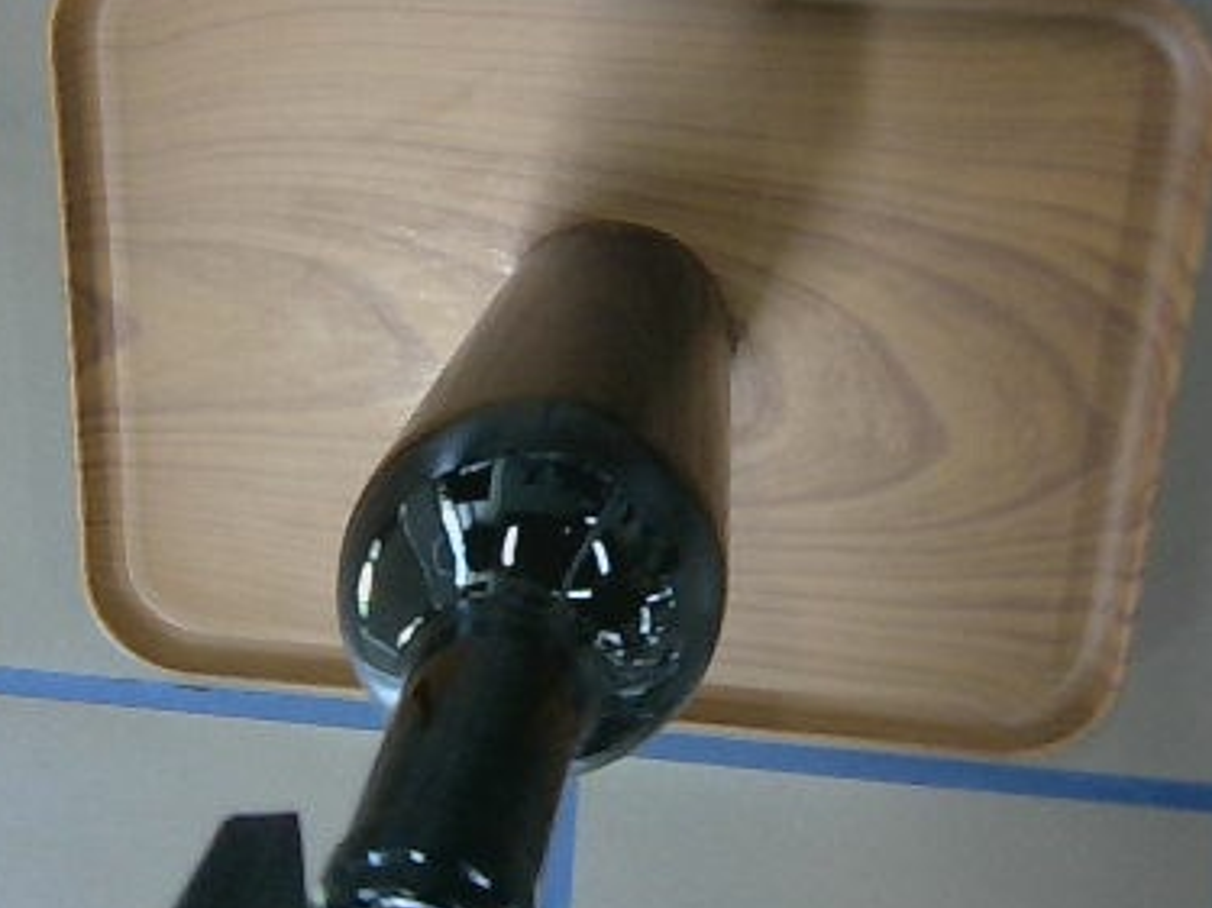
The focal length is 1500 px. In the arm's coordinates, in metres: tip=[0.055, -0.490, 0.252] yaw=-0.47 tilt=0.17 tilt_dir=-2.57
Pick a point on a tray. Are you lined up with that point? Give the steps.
Tray: pixel (938, 182)
Going straight down, the gripper lands at: (765, 271)
Gap right in the image ≈ 0.047 m
Gap up in the image ≈ 0.025 m
Image right, in the arm's axes = (cos(yaw), sin(yaw)) = (cos(-0.47), sin(-0.47)) = (0.892, -0.453)
Image up, in the arm's axes = (-sin(yaw), cos(yaw)) = (0.453, 0.892)
Move = gap right × image right + gap up × image up = 0.047 × (0.892, -0.453) + 0.025 × (0.453, 0.892) = (0.053, 0.001) m
Target = tip + move = (0.055, -0.490) + (0.053, 0.001) = (0.108, -0.489) m
Distance to move = √(0.053² + 0.001²) = 0.053 m
Lined up (within 0.02 m)? 0.053 ≥ 0.02, so no
